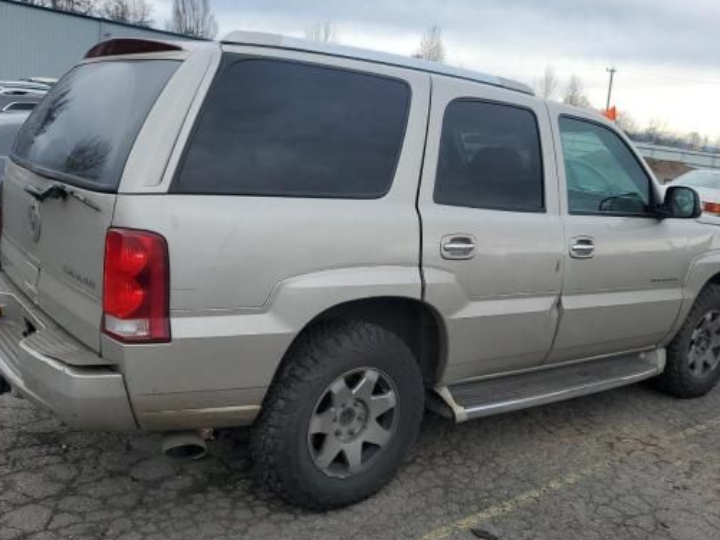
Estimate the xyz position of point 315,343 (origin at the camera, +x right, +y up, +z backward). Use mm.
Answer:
(-184, -306, -3104)

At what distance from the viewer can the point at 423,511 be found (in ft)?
11.1

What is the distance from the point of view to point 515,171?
379cm

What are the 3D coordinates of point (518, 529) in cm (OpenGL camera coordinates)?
(70, -115, -329)

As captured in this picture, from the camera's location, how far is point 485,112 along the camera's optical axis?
3.72 m

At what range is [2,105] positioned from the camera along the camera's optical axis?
753 centimetres

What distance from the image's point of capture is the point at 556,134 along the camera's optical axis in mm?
3991

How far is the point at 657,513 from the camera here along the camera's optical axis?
3530mm

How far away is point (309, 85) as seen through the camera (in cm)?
313

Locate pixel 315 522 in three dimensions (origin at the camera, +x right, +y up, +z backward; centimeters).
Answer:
(-19, -109, -324)

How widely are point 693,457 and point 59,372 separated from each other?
3.41m

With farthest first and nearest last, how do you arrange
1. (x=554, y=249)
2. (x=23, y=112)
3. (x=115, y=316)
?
(x=23, y=112), (x=554, y=249), (x=115, y=316)

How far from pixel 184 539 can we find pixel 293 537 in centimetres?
44

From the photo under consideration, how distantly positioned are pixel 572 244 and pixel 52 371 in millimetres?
2555

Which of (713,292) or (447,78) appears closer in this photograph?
(447,78)

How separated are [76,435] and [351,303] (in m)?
1.75

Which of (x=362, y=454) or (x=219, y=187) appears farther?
(x=362, y=454)

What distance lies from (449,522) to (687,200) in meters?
2.49

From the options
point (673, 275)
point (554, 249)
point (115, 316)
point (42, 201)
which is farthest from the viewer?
point (673, 275)

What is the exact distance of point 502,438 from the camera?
4.29 meters

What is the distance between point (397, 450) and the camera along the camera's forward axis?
3.43 metres

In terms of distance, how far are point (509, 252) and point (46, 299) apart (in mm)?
2096

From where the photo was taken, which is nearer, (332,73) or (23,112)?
(332,73)
